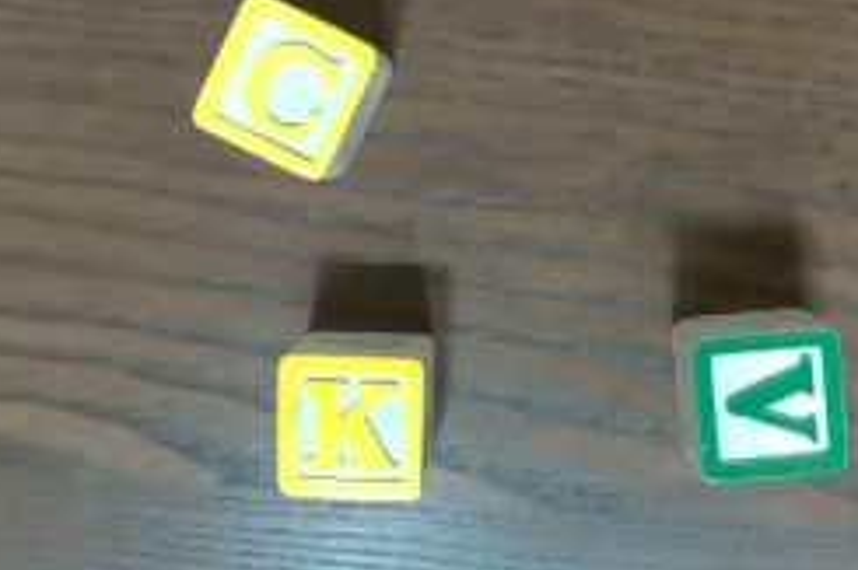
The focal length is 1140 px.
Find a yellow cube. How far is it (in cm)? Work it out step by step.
Pixel: (292, 89)
Edges: (218, 54), (366, 127)
Apparent size = √((366 - 218)² + (127 - 54)²) = 165 px
Real size ≈ 3.3 cm
Depth = focal length · real size / apparent size = 1140 · 3.3 / 165 = 22.8 cm
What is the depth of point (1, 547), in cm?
27.2
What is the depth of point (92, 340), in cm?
26.7
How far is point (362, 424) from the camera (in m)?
0.235
